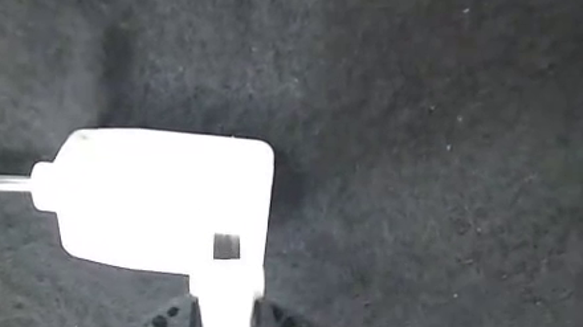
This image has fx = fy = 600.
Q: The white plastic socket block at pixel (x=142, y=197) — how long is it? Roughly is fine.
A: close to 6 centimeters
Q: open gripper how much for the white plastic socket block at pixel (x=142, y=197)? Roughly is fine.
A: 3 centimeters wide.
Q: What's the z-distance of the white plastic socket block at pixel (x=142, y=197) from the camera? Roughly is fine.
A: The white plastic socket block at pixel (x=142, y=197) sits about 14 centimeters away.
